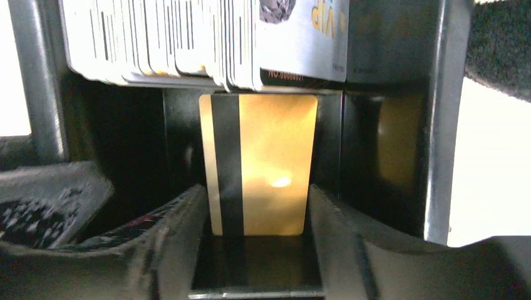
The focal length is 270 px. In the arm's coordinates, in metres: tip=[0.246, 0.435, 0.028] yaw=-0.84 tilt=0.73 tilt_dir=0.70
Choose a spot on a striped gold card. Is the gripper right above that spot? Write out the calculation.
Striped gold card: at (257, 126)
Where the gripper would land: (258, 188)
Offset right in the picture ≈ -0.001 m
Offset up in the picture ≈ 0.035 m
Picture right, in the arm's axes = (cos(yaw), sin(yaw)) = (cos(-0.84), sin(-0.84)) = (0.667, -0.745)
Picture up, in the arm's axes = (-sin(yaw), cos(yaw)) = (0.745, 0.667)
Move = offset right × picture right + offset up × picture up = -0.001 × (0.667, -0.745) + 0.035 × (0.745, 0.667) = (0.025, 0.024) m
Goal = tip + move = (0.246, 0.435) + (0.025, 0.024) = (0.271, 0.459) m
Length of the move = √(0.025² + 0.024²) = 0.035 m
Lined up (within 0.02 m)? 0.035 ≥ 0.02, so no
